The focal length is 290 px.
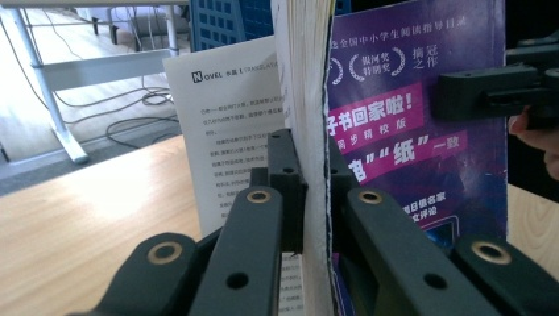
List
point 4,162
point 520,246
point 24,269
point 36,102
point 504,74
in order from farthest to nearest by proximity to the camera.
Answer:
1. point 36,102
2. point 4,162
3. point 520,246
4. point 24,269
5. point 504,74

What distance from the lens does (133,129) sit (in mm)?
1674

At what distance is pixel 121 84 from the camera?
219.8 cm

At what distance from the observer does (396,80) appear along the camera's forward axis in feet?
0.476

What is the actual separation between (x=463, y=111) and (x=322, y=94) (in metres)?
0.102

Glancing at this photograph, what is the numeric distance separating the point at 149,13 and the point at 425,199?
10.559 ft

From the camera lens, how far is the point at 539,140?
173 mm

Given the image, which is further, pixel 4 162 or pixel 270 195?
pixel 4 162

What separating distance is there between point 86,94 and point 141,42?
3.028 ft

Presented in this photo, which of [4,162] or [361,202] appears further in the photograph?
[4,162]

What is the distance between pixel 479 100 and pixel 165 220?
31.6cm

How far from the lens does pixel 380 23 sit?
13.3cm

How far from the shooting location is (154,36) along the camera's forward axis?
2.828 m

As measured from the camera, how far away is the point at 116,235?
1.009 feet

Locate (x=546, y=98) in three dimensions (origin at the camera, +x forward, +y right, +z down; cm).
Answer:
(13.3, 12.5, -2.8)

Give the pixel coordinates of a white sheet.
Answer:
(231, 132)

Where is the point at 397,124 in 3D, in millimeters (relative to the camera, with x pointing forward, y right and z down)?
(151, 62, -18)

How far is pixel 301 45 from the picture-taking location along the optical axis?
84mm
